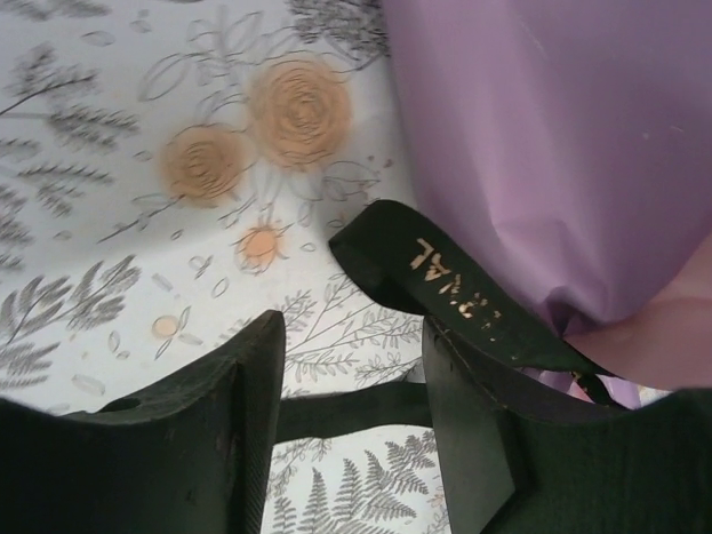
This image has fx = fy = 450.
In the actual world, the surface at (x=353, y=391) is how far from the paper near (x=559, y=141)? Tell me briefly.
approx 5.8 inches
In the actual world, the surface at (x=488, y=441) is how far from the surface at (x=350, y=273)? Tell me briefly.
approx 5.3 inches
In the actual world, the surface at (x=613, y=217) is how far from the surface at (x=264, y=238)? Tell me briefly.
approx 5.3 inches
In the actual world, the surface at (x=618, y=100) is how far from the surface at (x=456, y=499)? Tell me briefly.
approx 5.4 inches
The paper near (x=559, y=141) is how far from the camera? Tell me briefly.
It's 6.0 inches away.
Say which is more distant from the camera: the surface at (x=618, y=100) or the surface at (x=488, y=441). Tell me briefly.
The farther one is the surface at (x=618, y=100).
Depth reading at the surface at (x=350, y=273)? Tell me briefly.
7.9 inches or so.
